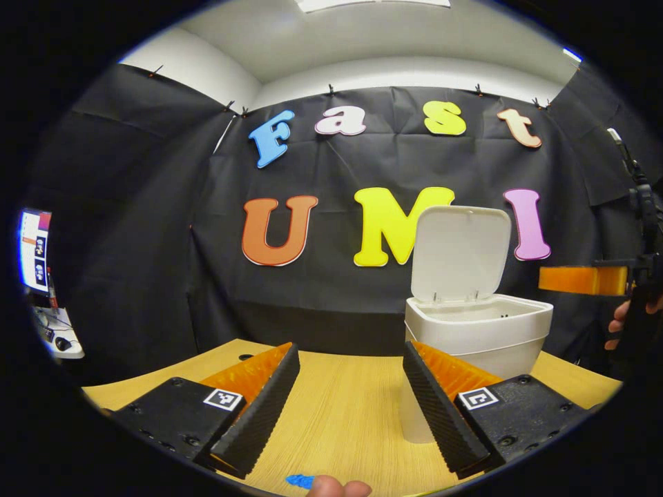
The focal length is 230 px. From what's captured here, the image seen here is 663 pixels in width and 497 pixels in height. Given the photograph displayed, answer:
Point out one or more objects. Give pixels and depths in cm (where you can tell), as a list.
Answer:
- wooden desktop (338, 413): 30.5 cm
- white garbage bin (478, 331): 16.9 cm
- small blue scrap (300, 480)

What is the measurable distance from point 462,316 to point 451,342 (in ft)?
0.632

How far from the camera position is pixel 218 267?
759 mm

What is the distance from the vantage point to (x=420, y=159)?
0.660 m

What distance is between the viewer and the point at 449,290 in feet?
1.131

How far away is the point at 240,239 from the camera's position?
773 mm

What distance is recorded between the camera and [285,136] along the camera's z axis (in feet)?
2.675

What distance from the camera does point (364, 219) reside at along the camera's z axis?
680 mm

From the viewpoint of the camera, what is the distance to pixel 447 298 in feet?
1.136

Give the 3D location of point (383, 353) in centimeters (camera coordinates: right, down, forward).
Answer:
(15.0, 36.1, 58.7)

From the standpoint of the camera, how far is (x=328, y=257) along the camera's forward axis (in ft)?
2.251

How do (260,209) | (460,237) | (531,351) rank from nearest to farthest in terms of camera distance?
(531,351)
(460,237)
(260,209)

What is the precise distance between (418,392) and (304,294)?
0.602 m

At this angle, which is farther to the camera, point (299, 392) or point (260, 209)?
point (260, 209)

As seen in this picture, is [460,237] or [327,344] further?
[327,344]

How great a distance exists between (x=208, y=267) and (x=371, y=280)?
0.614 meters

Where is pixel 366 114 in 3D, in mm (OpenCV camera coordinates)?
(125, -630, 747)

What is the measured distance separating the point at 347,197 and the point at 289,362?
653 millimetres
